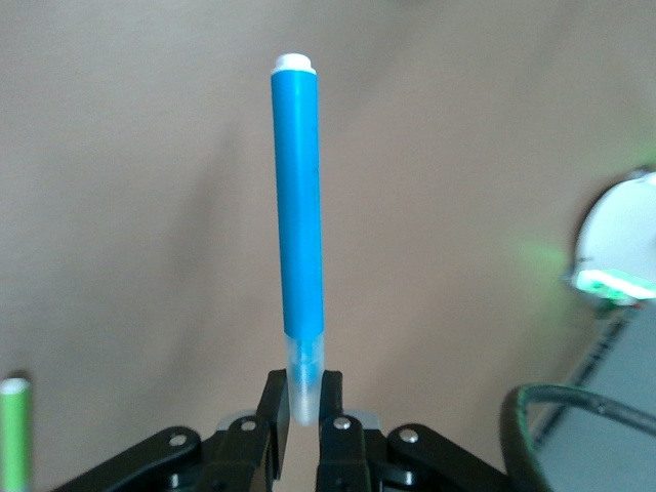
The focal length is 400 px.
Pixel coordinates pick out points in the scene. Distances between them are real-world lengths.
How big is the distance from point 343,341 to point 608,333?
0.511 m

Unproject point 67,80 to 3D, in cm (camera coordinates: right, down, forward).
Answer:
(-17.2, -10.9, 25.6)

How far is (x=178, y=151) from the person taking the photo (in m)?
0.298

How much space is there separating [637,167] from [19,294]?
0.713 metres

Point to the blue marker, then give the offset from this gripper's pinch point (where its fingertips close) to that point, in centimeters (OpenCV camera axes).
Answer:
(297, 220), offset (0.0, -6.8, -3.7)

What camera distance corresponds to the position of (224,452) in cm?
10.3

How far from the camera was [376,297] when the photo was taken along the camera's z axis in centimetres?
42.8

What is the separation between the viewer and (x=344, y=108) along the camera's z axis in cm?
34.0

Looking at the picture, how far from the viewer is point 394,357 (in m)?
0.470

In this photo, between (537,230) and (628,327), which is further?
(628,327)

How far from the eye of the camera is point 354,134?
13.85 inches

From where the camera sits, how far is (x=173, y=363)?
1.167ft

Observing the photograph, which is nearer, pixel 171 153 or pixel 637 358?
pixel 171 153

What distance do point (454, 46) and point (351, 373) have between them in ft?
1.155

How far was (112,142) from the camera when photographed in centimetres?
27.9

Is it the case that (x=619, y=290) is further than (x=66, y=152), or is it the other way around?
(x=619, y=290)

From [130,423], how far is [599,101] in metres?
0.612

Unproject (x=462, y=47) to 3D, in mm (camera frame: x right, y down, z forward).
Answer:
(123, -187, 367)
